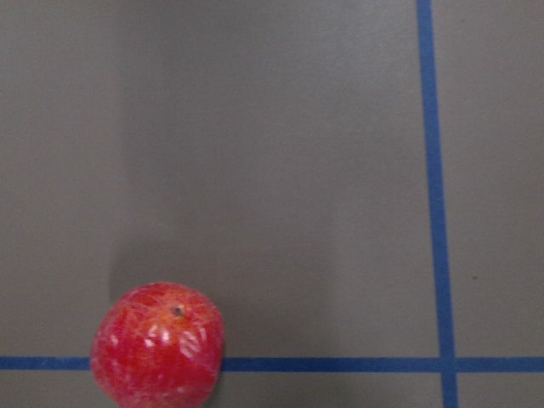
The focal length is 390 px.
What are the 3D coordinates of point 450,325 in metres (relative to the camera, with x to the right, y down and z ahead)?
(0.119, 0.082, 0.261)

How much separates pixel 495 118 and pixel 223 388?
0.262 meters

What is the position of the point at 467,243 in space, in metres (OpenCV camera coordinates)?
(0.130, 0.027, 0.261)

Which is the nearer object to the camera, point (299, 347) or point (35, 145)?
point (299, 347)

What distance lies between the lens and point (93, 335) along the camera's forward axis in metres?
0.287

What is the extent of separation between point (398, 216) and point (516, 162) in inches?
3.32

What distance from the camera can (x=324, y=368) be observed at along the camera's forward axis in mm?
269

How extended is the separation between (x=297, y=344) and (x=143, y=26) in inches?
10.06

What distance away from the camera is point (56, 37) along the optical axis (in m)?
0.297

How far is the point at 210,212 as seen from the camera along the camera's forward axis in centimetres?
28.0

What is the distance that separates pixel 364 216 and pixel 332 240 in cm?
2.7

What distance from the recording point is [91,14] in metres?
0.295

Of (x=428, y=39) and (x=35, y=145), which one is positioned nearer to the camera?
(x=428, y=39)

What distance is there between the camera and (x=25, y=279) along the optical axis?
0.965 feet

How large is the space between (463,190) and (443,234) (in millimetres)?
32

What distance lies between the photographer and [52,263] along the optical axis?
0.292 m

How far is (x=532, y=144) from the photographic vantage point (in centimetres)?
25.8

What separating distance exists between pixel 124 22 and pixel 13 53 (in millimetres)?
92

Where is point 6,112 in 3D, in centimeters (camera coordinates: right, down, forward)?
(-20.4, -6.9, 30.0)

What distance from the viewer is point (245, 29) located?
28.2 centimetres
